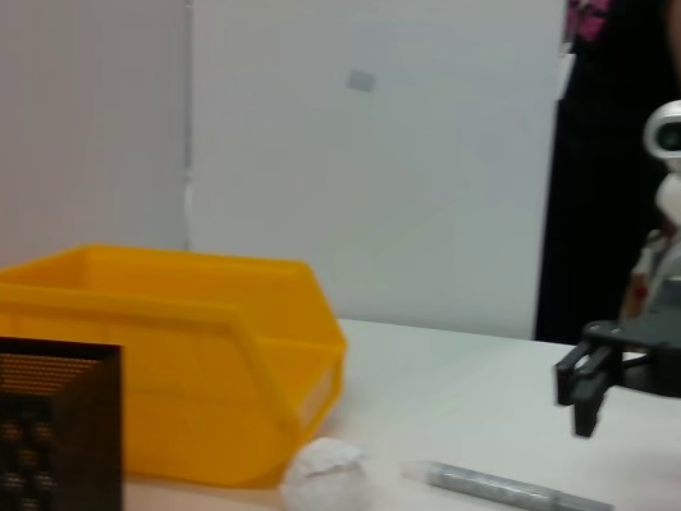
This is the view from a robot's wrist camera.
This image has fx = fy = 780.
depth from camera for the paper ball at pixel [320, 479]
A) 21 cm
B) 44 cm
B

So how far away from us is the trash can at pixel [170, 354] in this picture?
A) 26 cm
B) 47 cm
B

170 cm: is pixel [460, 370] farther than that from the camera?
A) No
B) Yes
A

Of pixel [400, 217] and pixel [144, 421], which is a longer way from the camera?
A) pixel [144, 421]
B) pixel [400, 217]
B

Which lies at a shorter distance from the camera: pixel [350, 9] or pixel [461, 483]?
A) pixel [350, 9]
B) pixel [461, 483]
B

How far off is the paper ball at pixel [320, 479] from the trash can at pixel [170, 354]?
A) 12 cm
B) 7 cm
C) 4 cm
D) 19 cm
A

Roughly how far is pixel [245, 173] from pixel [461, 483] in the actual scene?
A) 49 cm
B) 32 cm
A

